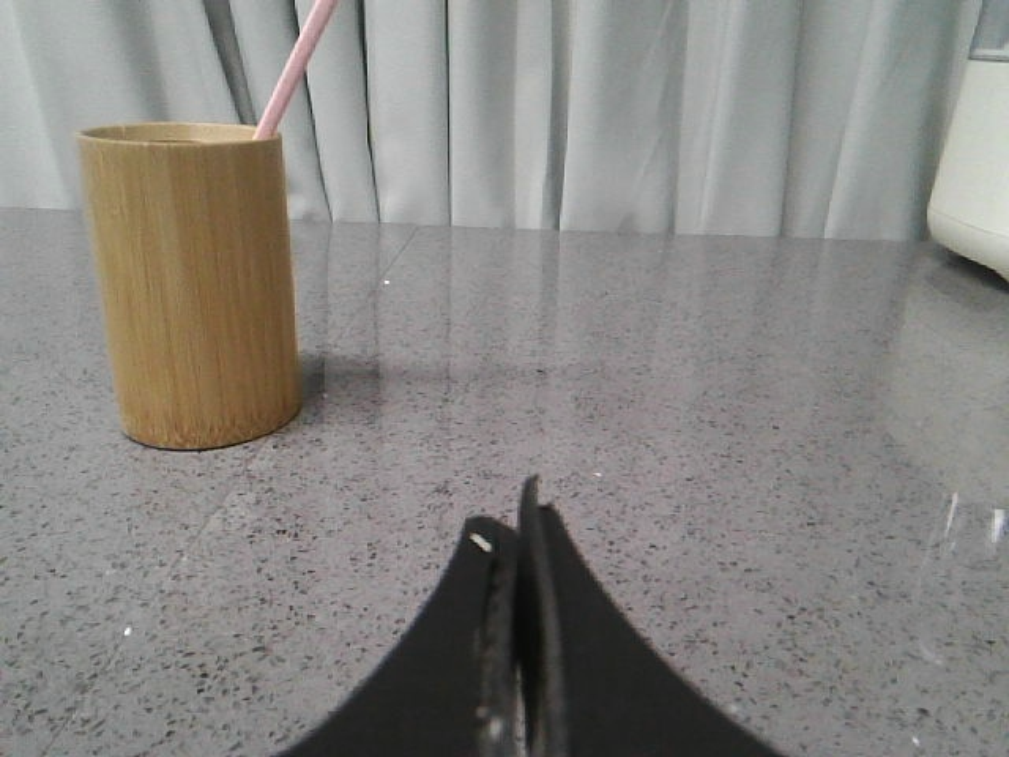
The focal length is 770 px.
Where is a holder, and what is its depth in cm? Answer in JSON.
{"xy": [193, 284], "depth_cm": 31.3}
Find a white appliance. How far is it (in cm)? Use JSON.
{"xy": [973, 136], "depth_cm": 60.8}
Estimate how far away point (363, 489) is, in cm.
31.5
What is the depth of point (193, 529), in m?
0.29
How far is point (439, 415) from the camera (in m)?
0.38
